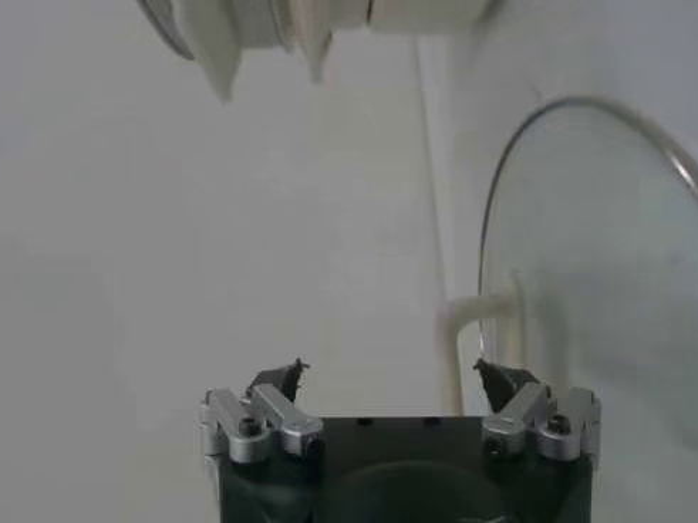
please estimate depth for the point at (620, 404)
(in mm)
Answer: 213 millimetres.
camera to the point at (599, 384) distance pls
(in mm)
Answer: 231 millimetres.
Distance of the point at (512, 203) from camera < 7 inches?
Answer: Nope.
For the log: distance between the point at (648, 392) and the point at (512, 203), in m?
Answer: 0.163 metres.
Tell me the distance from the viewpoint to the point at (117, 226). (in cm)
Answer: 52.5 centimetres.
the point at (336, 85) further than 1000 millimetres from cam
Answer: Nope.
